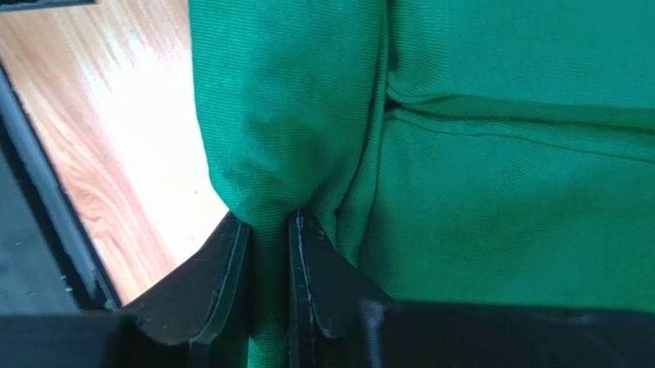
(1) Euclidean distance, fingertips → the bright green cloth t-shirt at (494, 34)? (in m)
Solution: 0.075
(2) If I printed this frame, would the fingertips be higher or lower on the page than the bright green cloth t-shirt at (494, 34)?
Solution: lower
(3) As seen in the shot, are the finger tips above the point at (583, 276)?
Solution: yes
